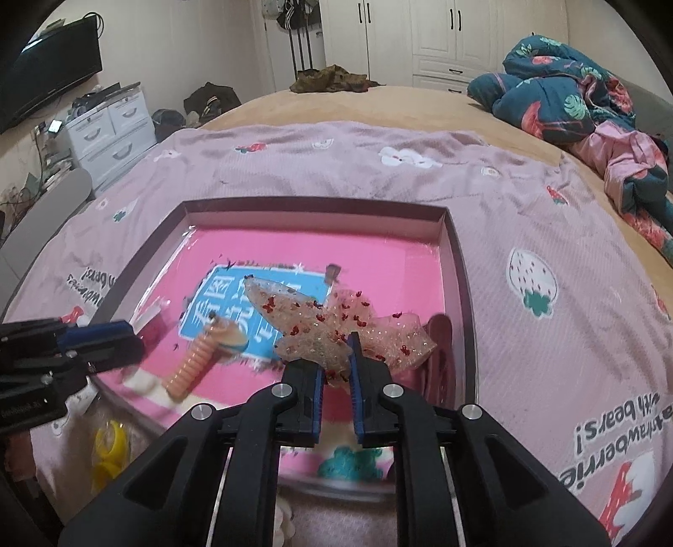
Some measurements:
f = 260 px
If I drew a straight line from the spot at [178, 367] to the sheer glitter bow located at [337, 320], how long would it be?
12.3 centimetres.
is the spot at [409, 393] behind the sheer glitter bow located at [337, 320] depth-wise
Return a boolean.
False
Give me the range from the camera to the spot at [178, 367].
15.4 centimetres.
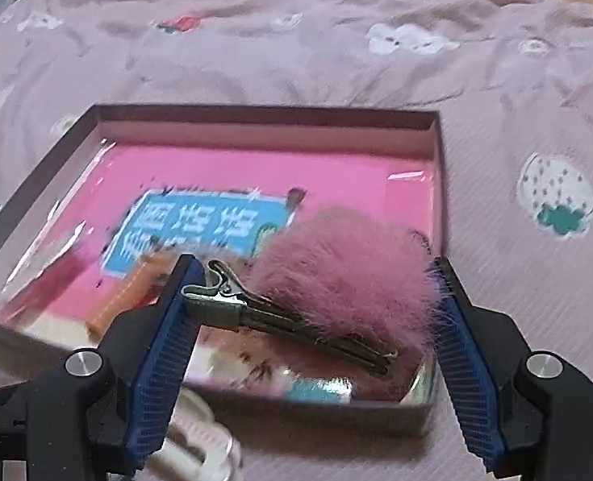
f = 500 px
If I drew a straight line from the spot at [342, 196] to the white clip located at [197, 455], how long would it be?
20.3 centimetres.
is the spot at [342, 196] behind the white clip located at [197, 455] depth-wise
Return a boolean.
True
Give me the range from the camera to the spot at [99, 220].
35.8 centimetres.
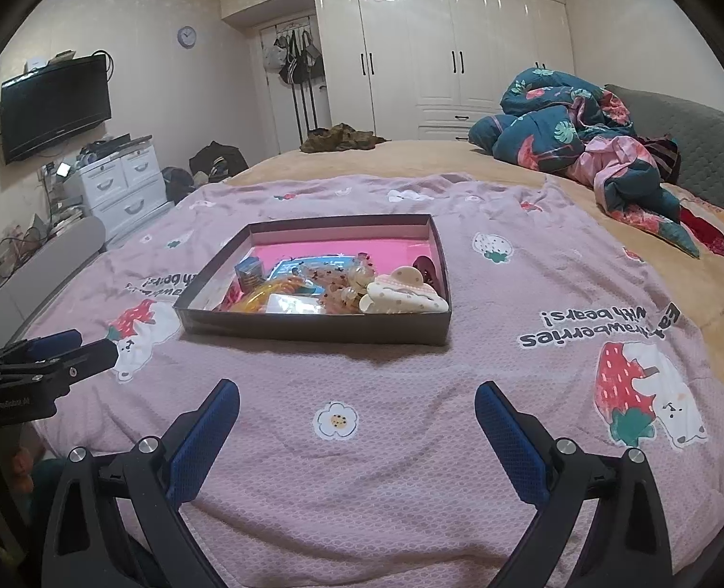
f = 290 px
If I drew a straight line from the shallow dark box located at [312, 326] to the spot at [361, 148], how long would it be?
136.0 centimetres.
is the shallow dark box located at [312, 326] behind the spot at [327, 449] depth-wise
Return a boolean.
True
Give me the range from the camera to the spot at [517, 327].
25.8 centimetres.
